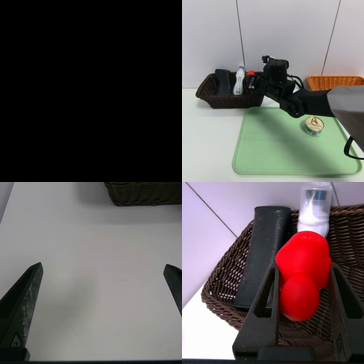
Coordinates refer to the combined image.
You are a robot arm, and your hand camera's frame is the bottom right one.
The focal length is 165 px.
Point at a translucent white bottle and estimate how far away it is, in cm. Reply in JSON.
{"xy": [314, 209], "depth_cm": 20.5}
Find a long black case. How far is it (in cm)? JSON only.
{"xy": [266, 245], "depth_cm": 24.9}
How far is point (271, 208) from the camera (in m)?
0.27
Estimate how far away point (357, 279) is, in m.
0.25
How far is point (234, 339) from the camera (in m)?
0.31
